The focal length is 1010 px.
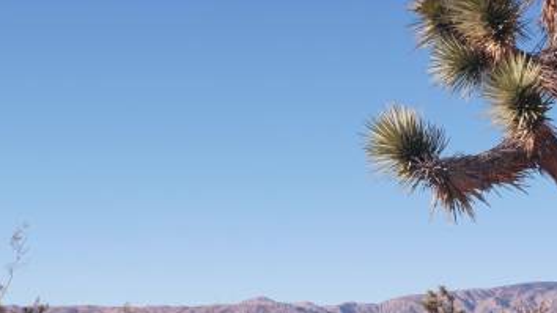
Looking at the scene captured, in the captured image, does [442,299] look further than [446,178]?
Yes

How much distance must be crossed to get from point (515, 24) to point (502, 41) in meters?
0.29

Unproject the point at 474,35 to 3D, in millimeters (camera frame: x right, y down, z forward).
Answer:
(2512, -1554, 12931)

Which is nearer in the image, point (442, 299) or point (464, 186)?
point (464, 186)

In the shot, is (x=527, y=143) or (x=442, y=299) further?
(x=442, y=299)

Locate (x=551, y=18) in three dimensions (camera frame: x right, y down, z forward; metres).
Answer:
(3.48, -1.77, 12.82)

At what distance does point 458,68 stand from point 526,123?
1888 millimetres

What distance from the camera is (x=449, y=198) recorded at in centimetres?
1235

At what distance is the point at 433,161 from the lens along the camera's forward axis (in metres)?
12.4

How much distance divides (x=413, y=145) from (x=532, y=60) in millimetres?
1848

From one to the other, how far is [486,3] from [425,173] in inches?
91.0

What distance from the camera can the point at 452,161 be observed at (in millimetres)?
12349

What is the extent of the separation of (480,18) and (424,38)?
1.83m

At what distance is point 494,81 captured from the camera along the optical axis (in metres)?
12.5

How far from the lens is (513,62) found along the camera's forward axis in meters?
12.3

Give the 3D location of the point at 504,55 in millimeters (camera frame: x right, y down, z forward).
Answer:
(2859, -1275, 12750)

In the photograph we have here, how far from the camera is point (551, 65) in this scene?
1256cm

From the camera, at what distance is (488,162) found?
1230 cm

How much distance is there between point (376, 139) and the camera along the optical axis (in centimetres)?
1295

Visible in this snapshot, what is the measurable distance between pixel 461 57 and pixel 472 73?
277 millimetres

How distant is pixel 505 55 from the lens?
12773 millimetres
